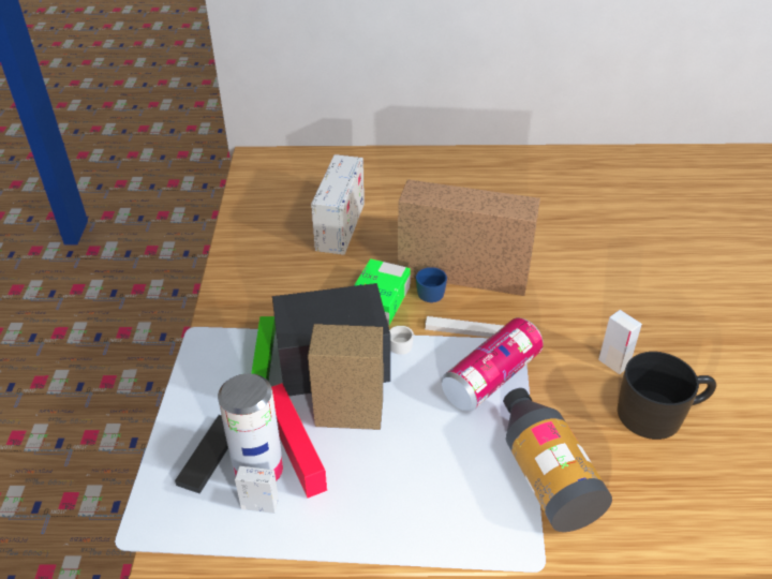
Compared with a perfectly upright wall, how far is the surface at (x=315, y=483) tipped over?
0 deg.
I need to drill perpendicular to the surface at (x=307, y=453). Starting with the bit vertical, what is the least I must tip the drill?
0 deg.
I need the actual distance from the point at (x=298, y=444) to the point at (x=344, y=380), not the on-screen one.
3.3 in.
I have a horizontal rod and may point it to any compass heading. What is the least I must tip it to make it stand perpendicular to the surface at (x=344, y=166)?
90 deg.
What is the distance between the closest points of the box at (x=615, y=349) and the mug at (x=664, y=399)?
1.0 in.
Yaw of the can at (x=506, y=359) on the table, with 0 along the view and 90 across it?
45 deg.
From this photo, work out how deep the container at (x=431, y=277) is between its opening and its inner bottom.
1.0 in.
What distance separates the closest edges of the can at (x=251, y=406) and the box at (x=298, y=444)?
0.3 in.
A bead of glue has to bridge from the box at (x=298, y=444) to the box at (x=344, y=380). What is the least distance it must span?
0.8 in.
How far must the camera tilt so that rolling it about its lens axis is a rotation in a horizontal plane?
48 deg.
